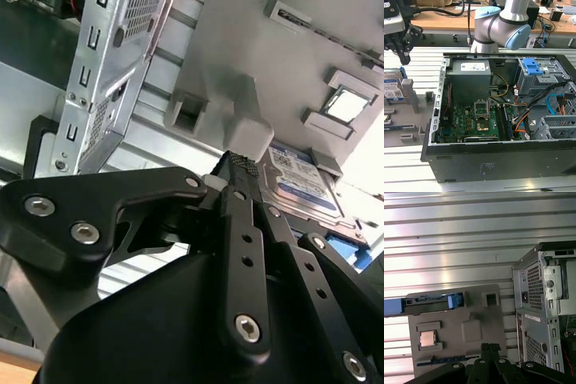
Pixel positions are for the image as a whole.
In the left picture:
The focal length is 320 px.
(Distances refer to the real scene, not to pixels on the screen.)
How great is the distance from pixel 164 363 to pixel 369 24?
1.138ft

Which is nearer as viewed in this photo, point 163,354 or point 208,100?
point 163,354

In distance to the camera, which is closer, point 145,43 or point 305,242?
point 305,242

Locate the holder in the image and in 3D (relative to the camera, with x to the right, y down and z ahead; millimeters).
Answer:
(280, 72), at (93, -124, 322)

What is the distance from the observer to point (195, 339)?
0.211ft

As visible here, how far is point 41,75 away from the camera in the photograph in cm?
20.4

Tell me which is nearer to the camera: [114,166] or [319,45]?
[319,45]

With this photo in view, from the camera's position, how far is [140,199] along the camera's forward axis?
0.307ft

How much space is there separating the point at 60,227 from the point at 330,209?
0.24 metres

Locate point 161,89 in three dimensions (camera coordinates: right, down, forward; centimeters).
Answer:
(-3.3, -11.4, 35.4)

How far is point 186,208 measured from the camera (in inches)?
4.20

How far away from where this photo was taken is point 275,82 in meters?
0.33

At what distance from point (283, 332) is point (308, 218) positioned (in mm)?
181

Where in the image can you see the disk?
[305, 188]

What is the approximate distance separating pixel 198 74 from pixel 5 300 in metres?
0.30

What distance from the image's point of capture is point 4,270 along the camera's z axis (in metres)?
0.08

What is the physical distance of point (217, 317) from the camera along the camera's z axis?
0.06 metres

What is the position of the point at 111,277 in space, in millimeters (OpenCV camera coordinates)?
(-130, 139, 528)

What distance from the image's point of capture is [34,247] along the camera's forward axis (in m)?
0.07
